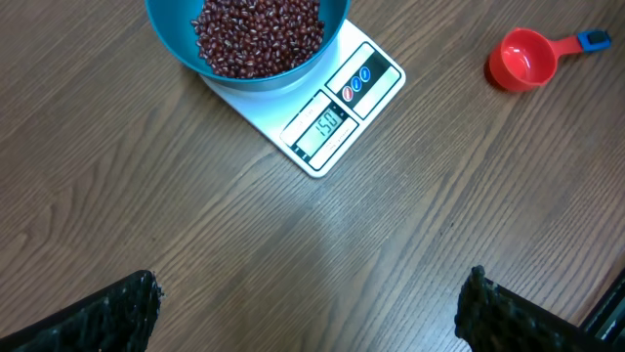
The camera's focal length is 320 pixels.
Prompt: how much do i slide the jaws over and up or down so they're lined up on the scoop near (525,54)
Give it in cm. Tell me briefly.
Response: Just 23.6 cm right and 4.1 cm up.

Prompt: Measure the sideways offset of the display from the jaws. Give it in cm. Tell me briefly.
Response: 1.1 cm right, more or less.

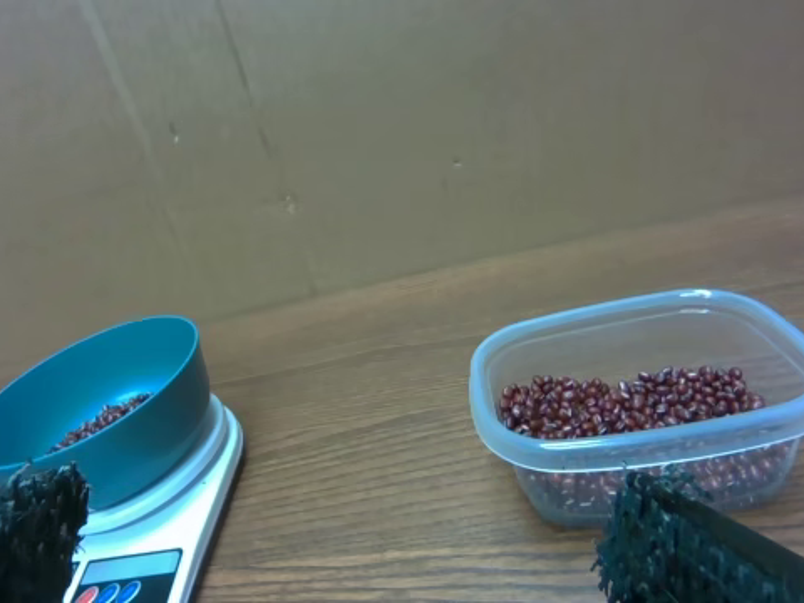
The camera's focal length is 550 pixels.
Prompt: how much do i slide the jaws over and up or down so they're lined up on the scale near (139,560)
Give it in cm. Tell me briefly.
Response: Just 13.0 cm left and 20.9 cm down.

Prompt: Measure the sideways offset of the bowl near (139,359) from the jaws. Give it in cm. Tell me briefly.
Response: 18.1 cm left, more or less.

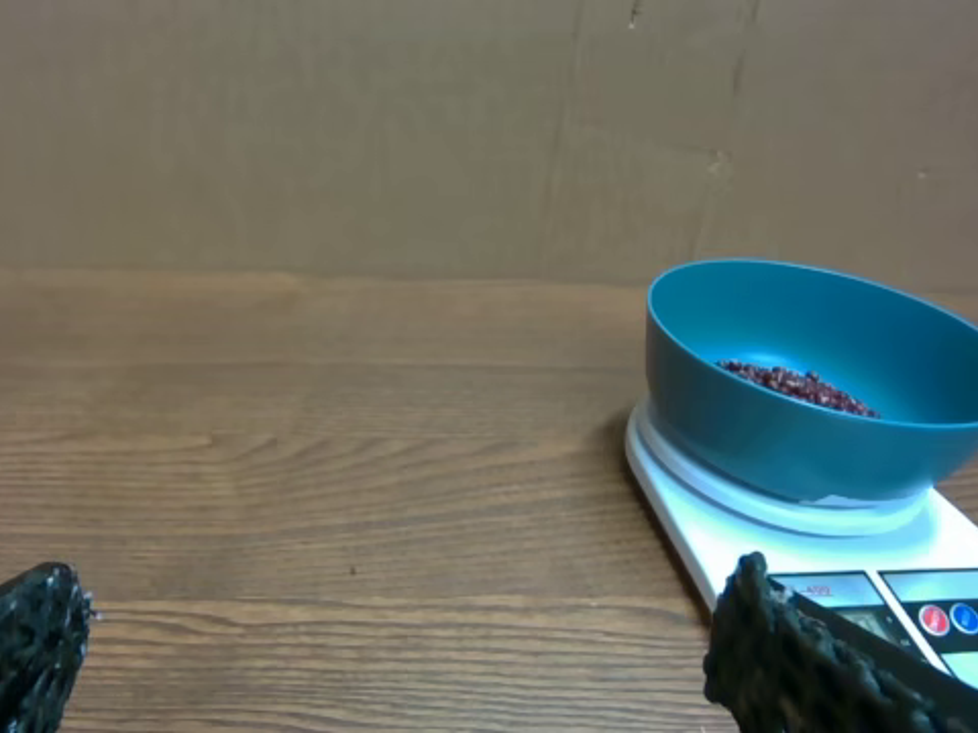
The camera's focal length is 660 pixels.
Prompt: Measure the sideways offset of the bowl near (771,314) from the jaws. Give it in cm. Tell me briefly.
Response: 21.9 cm right, more or less.

